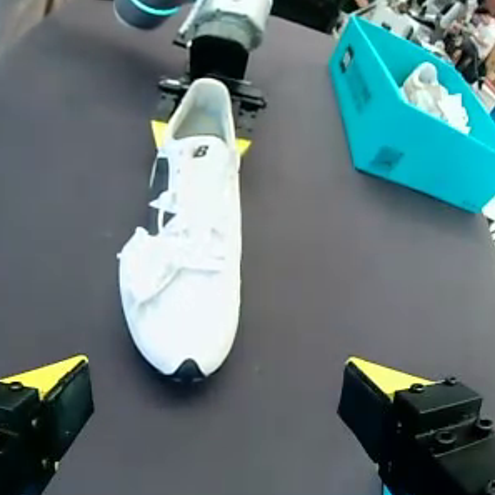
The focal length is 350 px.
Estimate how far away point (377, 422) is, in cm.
7.7
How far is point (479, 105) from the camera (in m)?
0.545
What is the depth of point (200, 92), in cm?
34.1
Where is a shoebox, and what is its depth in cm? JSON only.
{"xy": [400, 144], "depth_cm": 45.5}
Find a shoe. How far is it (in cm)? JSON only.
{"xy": [179, 269], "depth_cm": 26.9}
